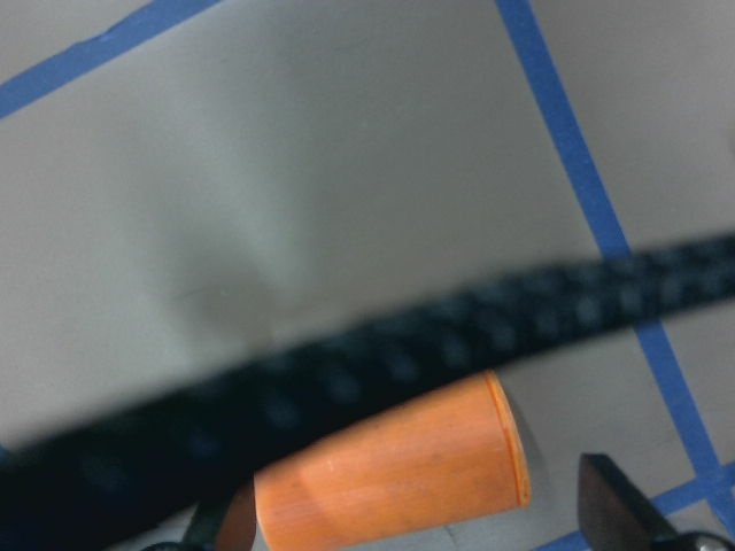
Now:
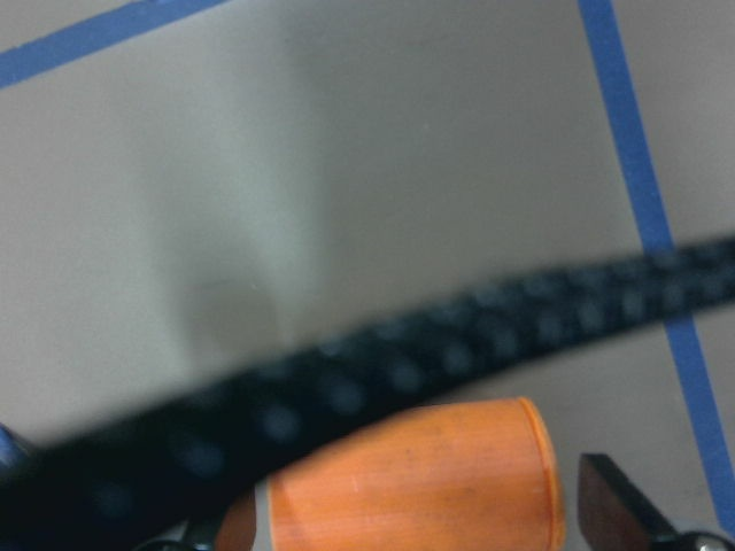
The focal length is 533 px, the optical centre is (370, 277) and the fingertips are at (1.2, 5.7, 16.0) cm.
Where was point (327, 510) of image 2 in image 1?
[307, 489]
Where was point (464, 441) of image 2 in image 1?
[428, 411]
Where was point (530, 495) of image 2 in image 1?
[492, 454]
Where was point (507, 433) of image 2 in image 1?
[466, 399]
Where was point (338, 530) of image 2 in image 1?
[319, 507]
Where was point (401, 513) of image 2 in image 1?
[375, 485]
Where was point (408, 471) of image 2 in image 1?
[378, 445]
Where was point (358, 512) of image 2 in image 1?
[336, 488]
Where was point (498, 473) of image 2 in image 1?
[462, 437]
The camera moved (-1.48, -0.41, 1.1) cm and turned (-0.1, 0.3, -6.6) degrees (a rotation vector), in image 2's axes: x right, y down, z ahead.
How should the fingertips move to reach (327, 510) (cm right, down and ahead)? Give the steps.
Match in image 1: (307, 489)
Lens distortion: small
Without the rotation = (307, 489) rotated by (0.1, -0.3, 6.6) degrees = (280, 479)
Shift in x = 280 − 327 = -47 px
Pixels from centre = 280 − 370 = -90 px
Depth = (focal length × move right − pixels from centre × move ahead) ÷ shift = (533 × (-1.48) − (-90) × 1.1) ÷ (-47) = (-788.84 − (-99)) ÷ (-47) = -689.84 ÷ (-47) = 14.7 cm
Right of the camera = (x − centre x) × depth ÷ focal length = (327 − 370) × 14.7 ÷ 533 = -1.2 cm
Down from the camera = (y − centre y) × depth ÷ focal length = (510 − 277) × 14.7 ÷ 533 = 6.4 cm
From the fingertips = (right, down, depth) − fingertips = (-1.2, 6.4, 14.7) − (1.2, 5.7, 16.0) = (-2.4, 0.7, -1.3) cm
Between the fingers? maybe
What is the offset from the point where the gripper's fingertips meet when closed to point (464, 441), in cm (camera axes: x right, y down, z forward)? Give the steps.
Match in image 1: (428, 411)
Lens distortion: small
Without the rotation = (428, 411) rotated by (0.1, -0.3, 6.6) degrees = (409, 416)
Shift in x = 409 − 464 = -55 px
Pixels from centre = 409 − 370 = 39 px
Depth = (focal length × move right − pixels from centre × move ahead) ÷ shift = (533 × (-1.48) − 39 × 1.1) ÷ (-55) = (-788.84 − 42.9) ÷ (-55) = -831.74 ÷ (-55) = 15.1 cm
Right of the camera = (x − centre x) × depth ÷ focal length = (464 − 370) × 15.1 ÷ 533 = 2.7 cm
Down from the camera = (y − centre y) × depth ÷ focal length = (441 − 277) × 15.1 ÷ 533 = 4.6 cm
From the fingertips = (right, down, depth) − fingertips = (2.7, 4.6, 15.1) − (1.2, 5.7, 16.0) = (1.5, -1.1, -0.9) cm
Between the fingers? maybe
